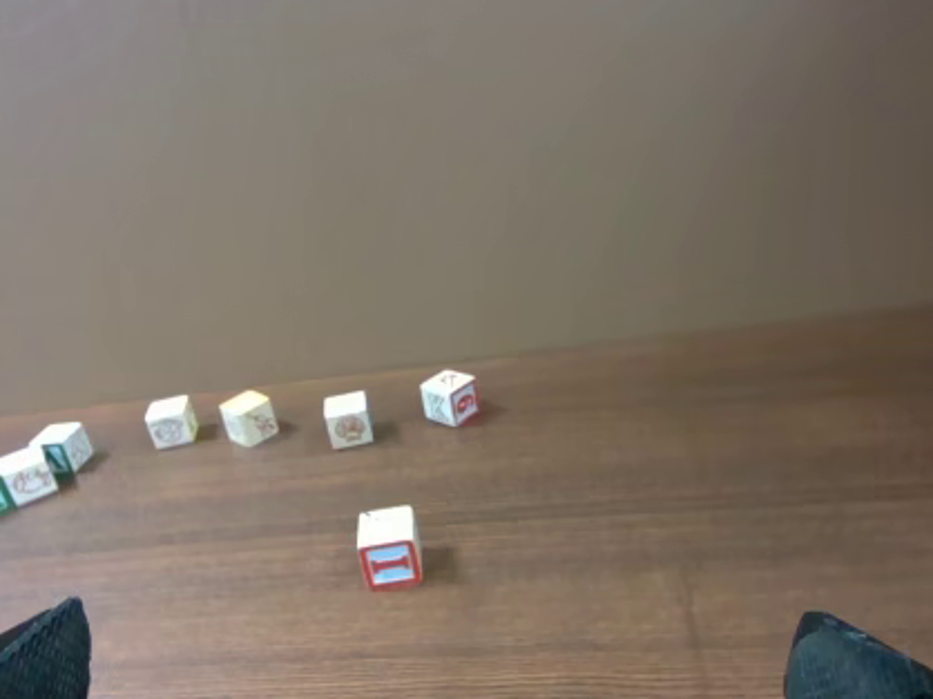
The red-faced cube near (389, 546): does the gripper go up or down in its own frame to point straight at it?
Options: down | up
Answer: down
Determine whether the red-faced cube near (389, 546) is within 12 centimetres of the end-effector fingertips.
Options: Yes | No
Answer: No
